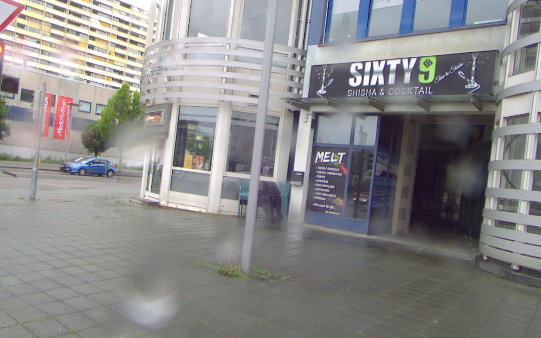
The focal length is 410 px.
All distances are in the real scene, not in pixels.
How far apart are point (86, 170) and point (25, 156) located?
2551 centimetres

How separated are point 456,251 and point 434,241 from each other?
161 cm

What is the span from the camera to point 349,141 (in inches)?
446

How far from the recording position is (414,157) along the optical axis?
1264 cm

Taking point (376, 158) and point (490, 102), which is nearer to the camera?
point (490, 102)

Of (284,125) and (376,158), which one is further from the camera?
(284,125)

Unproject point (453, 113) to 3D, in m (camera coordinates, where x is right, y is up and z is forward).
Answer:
(4.17, 1.22, 9.74)

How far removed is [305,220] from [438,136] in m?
8.26

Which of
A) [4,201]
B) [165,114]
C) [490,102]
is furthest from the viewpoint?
[165,114]

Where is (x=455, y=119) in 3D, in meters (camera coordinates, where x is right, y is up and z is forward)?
(4.96, 1.27, 11.45)

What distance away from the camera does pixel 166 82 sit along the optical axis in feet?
41.5

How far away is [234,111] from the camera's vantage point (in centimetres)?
1246

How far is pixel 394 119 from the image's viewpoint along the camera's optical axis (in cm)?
1142

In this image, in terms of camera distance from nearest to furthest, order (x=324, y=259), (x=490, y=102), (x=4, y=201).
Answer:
(x=324, y=259) < (x=490, y=102) < (x=4, y=201)

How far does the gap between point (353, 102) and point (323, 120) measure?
3.42 ft

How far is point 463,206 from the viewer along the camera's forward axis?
14.8m

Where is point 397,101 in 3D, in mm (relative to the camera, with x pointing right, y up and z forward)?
(3107, 1606, 10343)

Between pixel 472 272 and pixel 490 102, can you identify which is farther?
pixel 490 102

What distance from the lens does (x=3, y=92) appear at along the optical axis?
6738mm

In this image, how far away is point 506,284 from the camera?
6824mm

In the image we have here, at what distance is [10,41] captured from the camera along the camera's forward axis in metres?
6.95

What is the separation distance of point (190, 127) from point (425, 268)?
13189 mm

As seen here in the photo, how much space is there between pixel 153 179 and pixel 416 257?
9059mm
